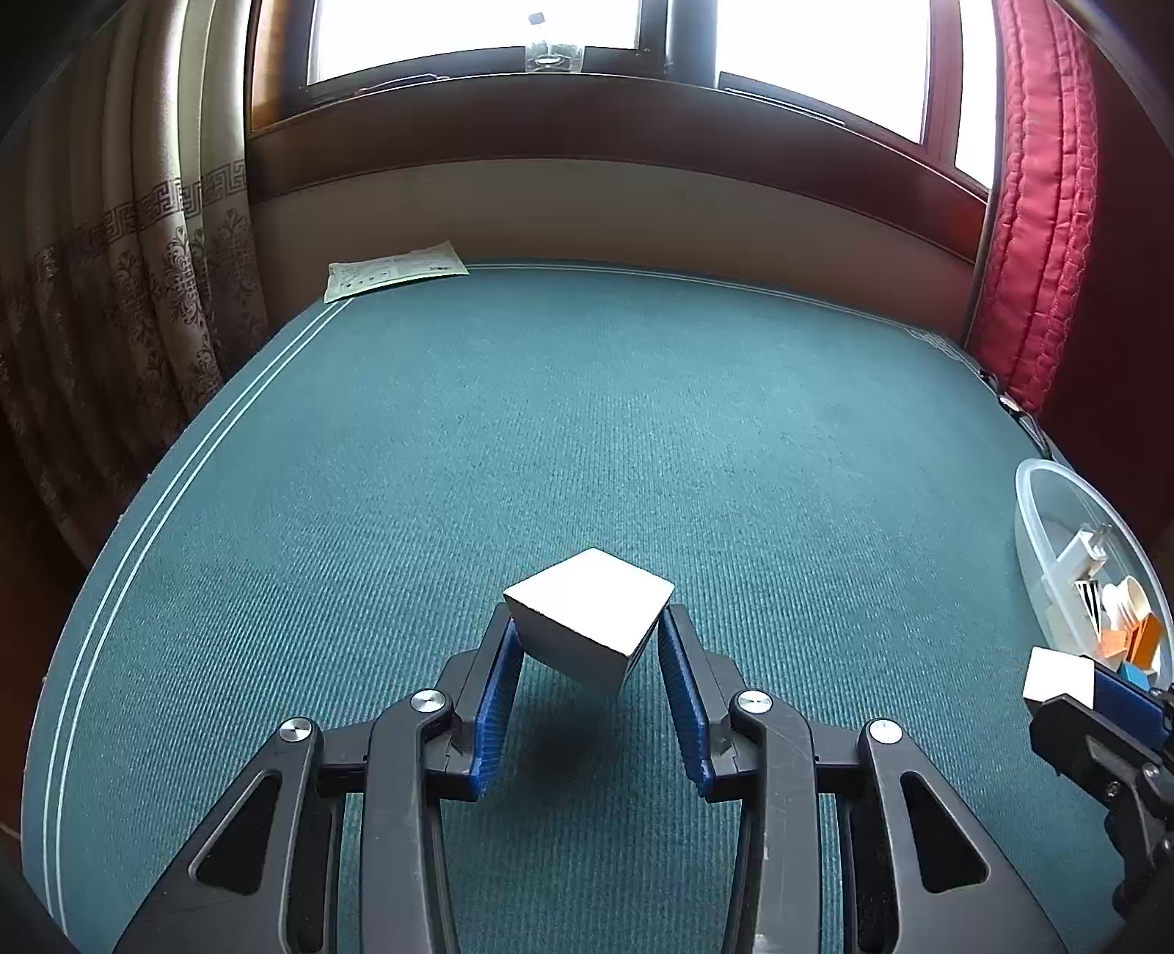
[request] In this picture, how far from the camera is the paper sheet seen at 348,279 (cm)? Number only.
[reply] 37.8
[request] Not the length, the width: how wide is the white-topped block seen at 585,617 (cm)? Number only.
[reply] 3.0
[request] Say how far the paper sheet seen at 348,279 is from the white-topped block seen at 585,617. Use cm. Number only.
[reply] 45.1
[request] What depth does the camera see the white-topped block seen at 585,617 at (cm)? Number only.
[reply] 9.1
